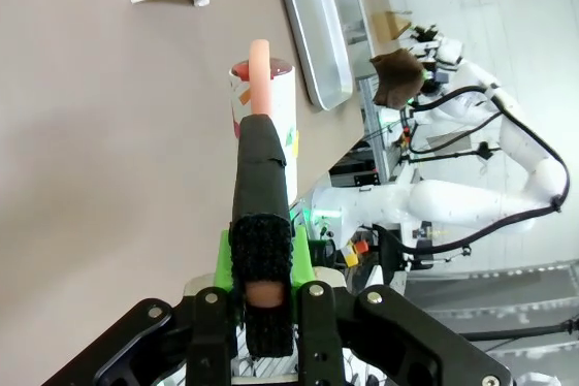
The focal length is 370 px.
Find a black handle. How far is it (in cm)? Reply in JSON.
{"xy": [259, 190], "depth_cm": 13.1}
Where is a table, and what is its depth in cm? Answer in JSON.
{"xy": [43, 128], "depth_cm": 28.7}
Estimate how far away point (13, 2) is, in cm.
26.1
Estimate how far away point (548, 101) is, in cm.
294.5
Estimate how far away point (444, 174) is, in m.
3.653
